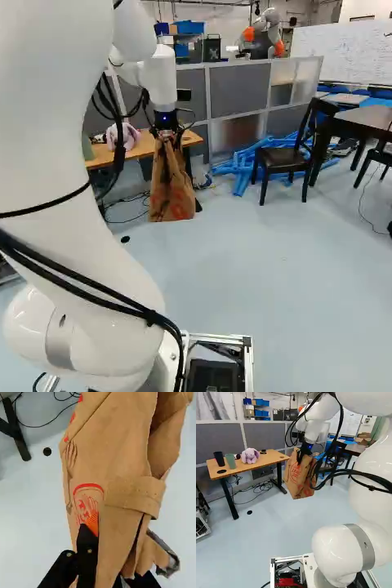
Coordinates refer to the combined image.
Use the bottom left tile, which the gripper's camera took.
(1) Give me the direct distance from the spot at (91, 581) to the spot at (163, 529). In centimeters, please.
Solution: 108.5
(2) how about the spot at (157, 585), is it farther than 20 cm from the camera
Solution: No
(3) Under 200 cm from the camera, the spot at (24, 583)?
Solution: Yes
(4) Not the pixel distance, the real one: how far is the spot at (136, 582) from the spot at (157, 585)? In centimeters, please.
Solution: 1.6
(5) Determine whether the spot at (136, 582) or the spot at (163, 529) is closer to the camera.
Solution: spot at (136, 582)
(6) How far do you reckon the spot at (24, 583) is from the spot at (170, 534)? In centimeters, please.
Solution: 128.5
